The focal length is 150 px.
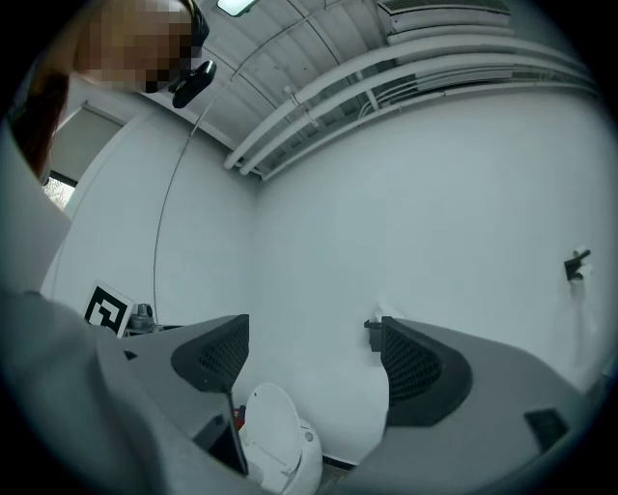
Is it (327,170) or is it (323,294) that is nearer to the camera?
(323,294)

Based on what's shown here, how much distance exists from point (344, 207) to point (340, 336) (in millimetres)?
757

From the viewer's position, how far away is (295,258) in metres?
1.013

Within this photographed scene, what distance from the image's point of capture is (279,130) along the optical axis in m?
1.308

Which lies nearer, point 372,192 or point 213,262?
point 372,192

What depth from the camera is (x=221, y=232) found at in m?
1.164

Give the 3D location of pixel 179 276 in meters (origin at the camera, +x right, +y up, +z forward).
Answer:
(-0.900, -0.207, 0.799)

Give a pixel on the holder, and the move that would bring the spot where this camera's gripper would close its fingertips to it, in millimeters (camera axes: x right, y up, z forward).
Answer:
[374,333], offset (271, -299, 411)

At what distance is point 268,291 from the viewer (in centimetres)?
107.6

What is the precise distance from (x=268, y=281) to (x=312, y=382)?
75.2 cm

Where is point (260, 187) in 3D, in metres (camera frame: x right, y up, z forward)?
(-0.612, 0.742, 1.684)

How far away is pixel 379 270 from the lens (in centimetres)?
67.7

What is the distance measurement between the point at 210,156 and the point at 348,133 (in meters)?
1.370

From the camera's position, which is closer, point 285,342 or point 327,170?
point 285,342

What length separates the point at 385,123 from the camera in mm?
882

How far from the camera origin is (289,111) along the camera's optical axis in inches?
34.57

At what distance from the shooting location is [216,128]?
1060 mm

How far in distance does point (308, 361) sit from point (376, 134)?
5.353ft
